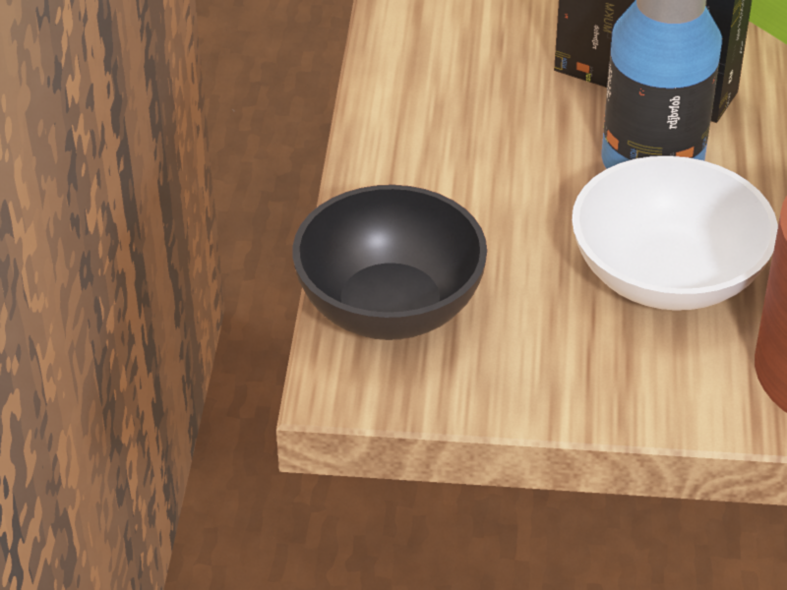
Q: Which is further off, the surface at (213, 555) or the surface at (469, 217)?
A: The surface at (213, 555).
Q: Now determine: the surface at (347, 272) or the surface at (628, 553), which is farther from the camera?
A: The surface at (628, 553).
Q: Distance of the bowl at pixel (674, 231) from the lens?
A: About 854 millimeters.
Q: Range to the surface at (730, 279)?
A: About 827 millimeters.
Q: How far do you reckon the bowl at pixel (674, 231) is from the surface at (392, 335)?
A: About 149 millimeters.
Q: So how far away from us is the surface at (392, 335) in this picture?
A: About 789 millimeters.
Q: How far does the surface at (469, 217) sit from the surface at (628, 553)?
A: About 791 millimeters.
